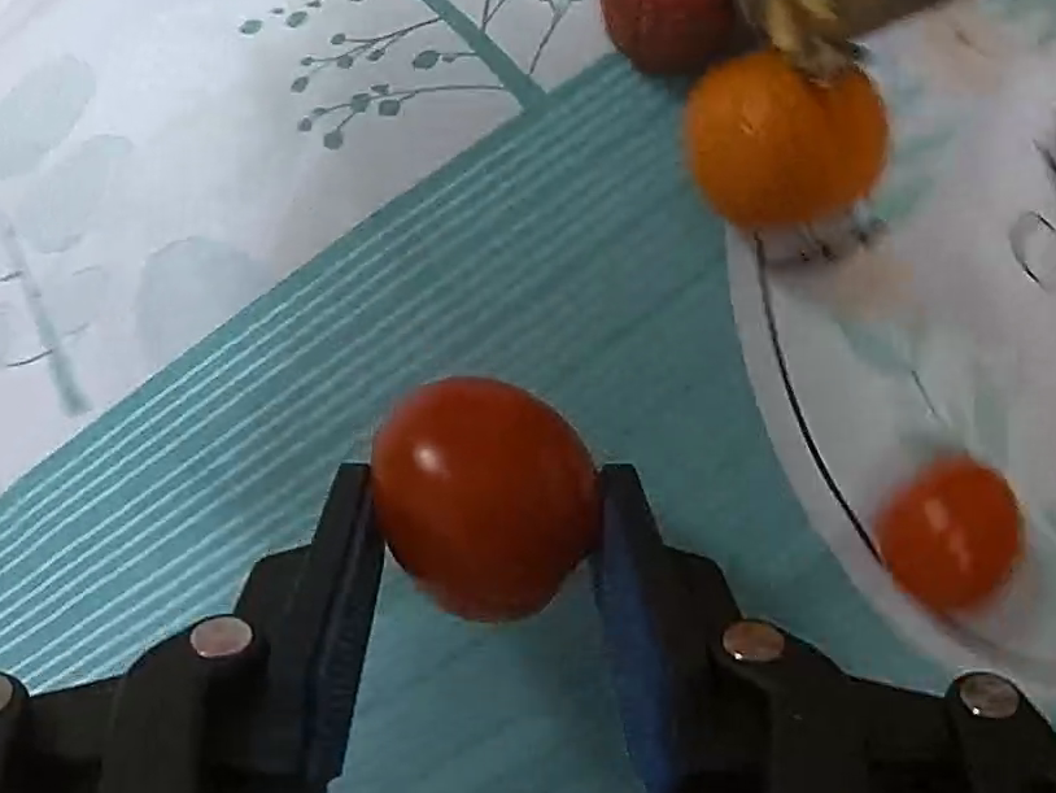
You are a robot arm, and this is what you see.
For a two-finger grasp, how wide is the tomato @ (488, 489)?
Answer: Around 3.3 cm
